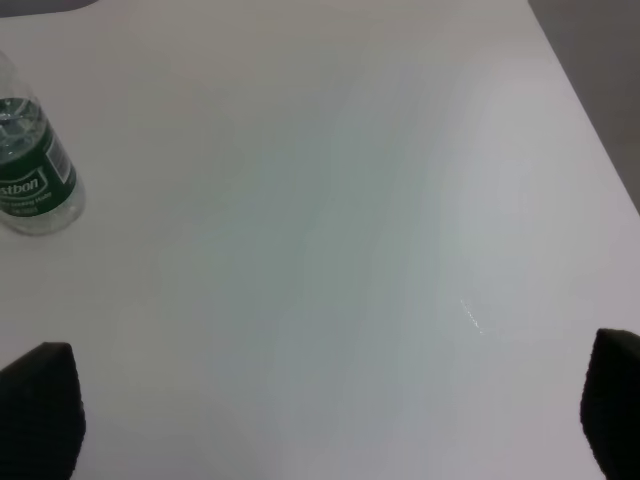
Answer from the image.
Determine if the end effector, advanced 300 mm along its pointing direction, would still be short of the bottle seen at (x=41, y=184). No.
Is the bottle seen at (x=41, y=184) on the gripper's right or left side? Left.
